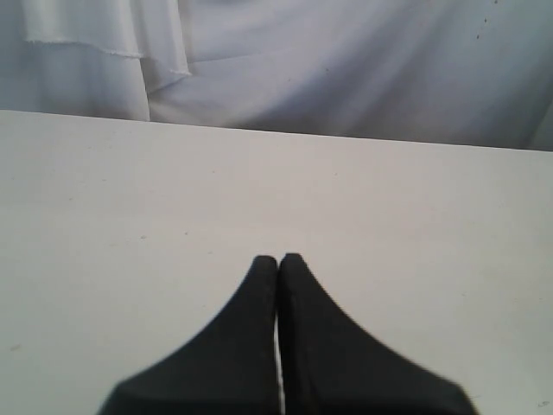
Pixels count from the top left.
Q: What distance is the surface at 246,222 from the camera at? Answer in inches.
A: 18.7 inches
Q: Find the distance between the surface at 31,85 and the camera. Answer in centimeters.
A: 86.1 centimeters
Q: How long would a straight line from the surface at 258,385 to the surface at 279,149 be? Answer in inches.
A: 23.4 inches
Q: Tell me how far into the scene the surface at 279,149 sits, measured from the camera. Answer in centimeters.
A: 64.4 centimeters
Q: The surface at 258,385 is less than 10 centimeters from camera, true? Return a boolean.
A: true
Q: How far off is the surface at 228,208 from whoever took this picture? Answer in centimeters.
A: 49.7 centimeters
